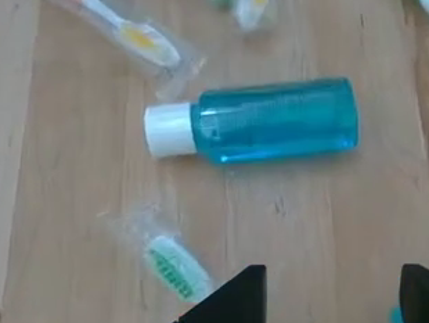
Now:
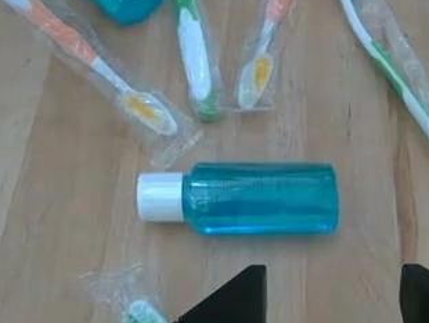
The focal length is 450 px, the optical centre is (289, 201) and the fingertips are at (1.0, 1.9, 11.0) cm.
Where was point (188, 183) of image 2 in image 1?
[197, 113]
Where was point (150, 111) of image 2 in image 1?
[148, 42]
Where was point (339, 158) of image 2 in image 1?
[355, 71]
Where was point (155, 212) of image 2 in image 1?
[166, 147]
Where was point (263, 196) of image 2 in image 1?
[277, 119]
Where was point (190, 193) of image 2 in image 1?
[200, 123]
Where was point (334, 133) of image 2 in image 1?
[346, 45]
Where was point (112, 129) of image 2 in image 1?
[114, 65]
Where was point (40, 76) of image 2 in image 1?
[32, 21]
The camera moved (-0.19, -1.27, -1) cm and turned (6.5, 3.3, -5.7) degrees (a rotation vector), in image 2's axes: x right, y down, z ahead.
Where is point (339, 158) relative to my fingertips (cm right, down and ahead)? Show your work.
Match in image 1: (355, 71)
Lens distortion: small
Corrected for the turn = (355, 71) rotated by (-6.5, -3.3, 5.7) degrees = (337, 131)
Shift in y = 131 − 158 = -27 px
Pixels from centre = 131 − 201 = -70 px
Depth = (focal length × move down − pixels from centre × move ahead) / shift = (450 × (-1.27) − (-70) × (-1)) / (-27) = (-571.5 − 70) / (-27) = -641.5 / (-27) = 23.8 cm
Right of the camera = (x − centre x) × depth / focal length = (339 − 289) × 23.8 / 450 = 2.6 cm
Down from the camera = (y − centre y) × depth / focal length = (158 − 201) × 23.8 / 450 = -2.3 cm
From the fingertips = (right, down, depth) − fingertips = (2.6, -2.3, 23.8) − (1.0, 1.9, 11.0) = (1.6, -4.2, 12.8) cm
Would the fingertips close on that exact spot? no
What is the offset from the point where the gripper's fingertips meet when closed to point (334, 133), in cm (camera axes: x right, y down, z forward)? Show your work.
Match in image 1: (346, 45)
Lens distortion: small
Corrected for the turn = (346, 45) rotated by (-6.5, -3.3, 5.7) degrees = (331, 106)
Shift in y = 106 − 133 = -27 px
Pixels from centre = 106 − 201 = -95 px
Depth = (focal length × move down − pixels from centre × move ahead) / shift = (450 × (-1.27) − (-95) × (-1)) / (-27) = (-571.5 − 95) / (-27) = -666.5 / (-27) = 24.7 cm
Right of the camera = (x − centre x) × depth / focal length = (334 − 289) × 24.7 / 450 = 2.5 cm
Down from the camera = (y − centre y) × depth / focal length = (133 − 201) × 24.7 / 450 = -3.7 cm
From the fingertips = (right, down, depth) − fingertips = (2.5, -3.7, 24.7) − (1.0, 1.9, 11.0) = (1.5, -5.6, 13.7) cm
Would the fingertips close on that exact spot? no
